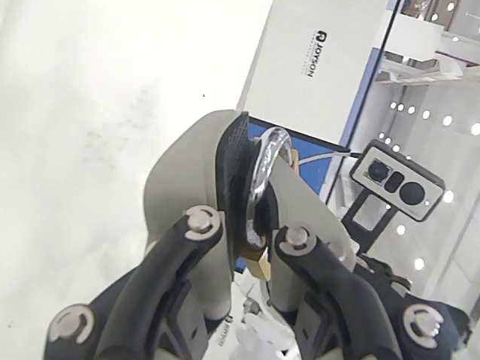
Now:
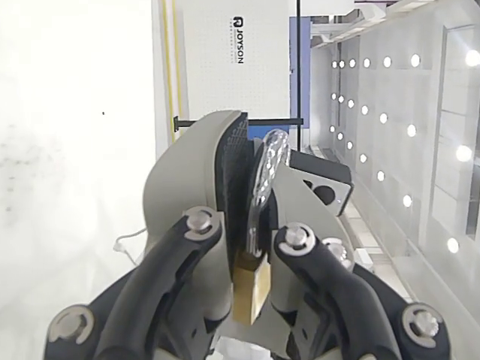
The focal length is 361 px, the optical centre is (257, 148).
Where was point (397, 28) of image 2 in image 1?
[469, 91]
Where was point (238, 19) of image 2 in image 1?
[322, 33]
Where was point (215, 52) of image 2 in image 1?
[287, 57]
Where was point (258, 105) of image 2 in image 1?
[310, 122]
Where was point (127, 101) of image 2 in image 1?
[223, 89]
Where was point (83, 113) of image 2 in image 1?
[191, 92]
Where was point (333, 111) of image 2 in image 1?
hidden
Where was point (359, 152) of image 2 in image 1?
hidden
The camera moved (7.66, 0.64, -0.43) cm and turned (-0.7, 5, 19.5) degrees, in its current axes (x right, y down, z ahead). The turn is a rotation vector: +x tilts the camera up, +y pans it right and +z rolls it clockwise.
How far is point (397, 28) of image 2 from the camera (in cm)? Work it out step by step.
Same point in image 1: (469, 91)
Lens distortion: small
Corrected for the turn = (469, 91) rotated by (0.7, -5, -19.5) degrees = (400, 29)
Parallax in x = 400 − 397 = 3 px, too small to triangulate
Depth by eye ≈ 695.8 cm
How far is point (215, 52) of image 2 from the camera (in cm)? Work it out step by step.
Same point in image 1: (287, 57)
Lens distortion: small
Corrected for the turn = (287, 57) rotated by (0.7, -5, -19.5) degrees = (223, 53)
Parallax in x = 223 − 215 = 8 px, too small to triangulate
Depth by eye ≈ 323.8 cm
